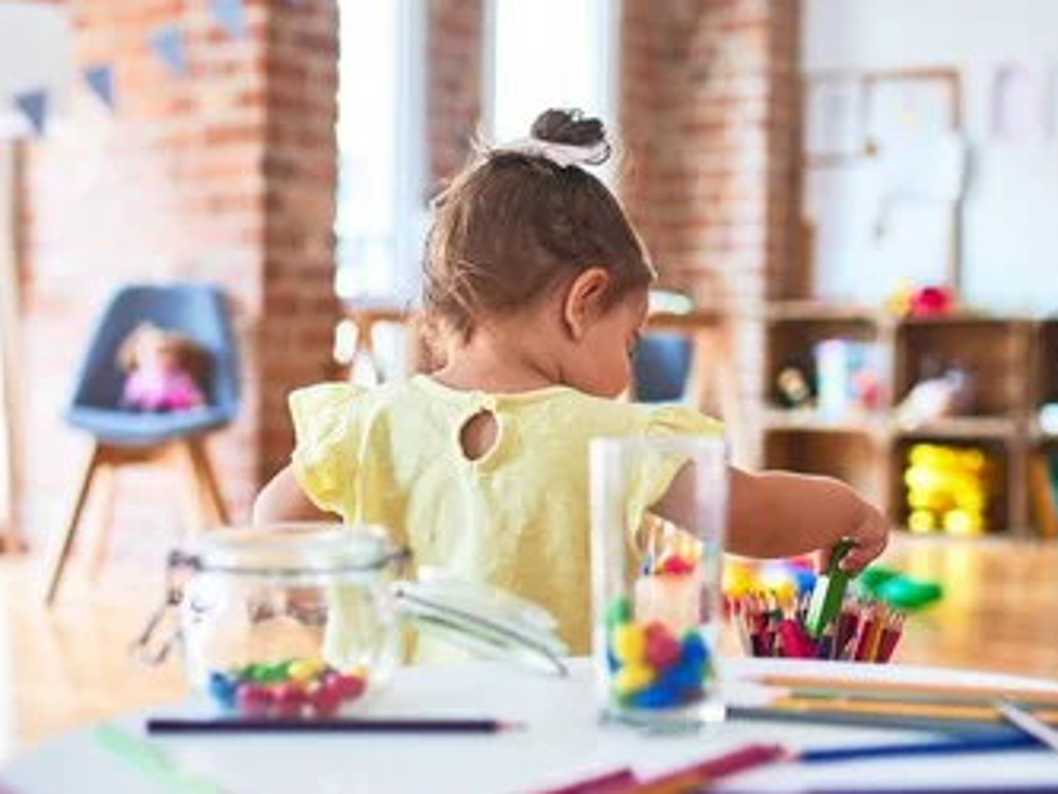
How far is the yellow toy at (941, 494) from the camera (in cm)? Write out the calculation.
Edges: (947, 444), (947, 535)
Physical size: about 30.8 cm
Size in the image = 535 - 444 = 91 px
Focal length: about 1640 px
Depth = focal length * physical size / size in the image = 1640 * 30.8 / 91 = 555.1 cm
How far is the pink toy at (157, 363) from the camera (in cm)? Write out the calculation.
Edges: (150, 324), (150, 412)
Physical size: about 22.5 cm
Size in the image = 412 - 324 = 88 px
Depth = focal length * physical size / size in the image = 1640 * 22.5 / 88 = 419.3 cm
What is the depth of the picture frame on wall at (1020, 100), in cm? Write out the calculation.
Edges: (1016, 60), (1016, 140)
Physical size: about 27.8 cm
Size in the image = 140 - 60 = 80 px
Depth = focal length * physical size / size in the image = 1640 * 27.8 / 80 = 569.9 cm
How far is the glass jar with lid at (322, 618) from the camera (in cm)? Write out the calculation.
Edges: (130, 648), (564, 645)
Physical size: about 22.7 cm
Size in the image = sqrt((564 - 130)^2 + (648 - 645)^2) = 434 px
Depth = focal length * physical size / size in the image = 1640 * 22.7 / 434 = 85.8 cm
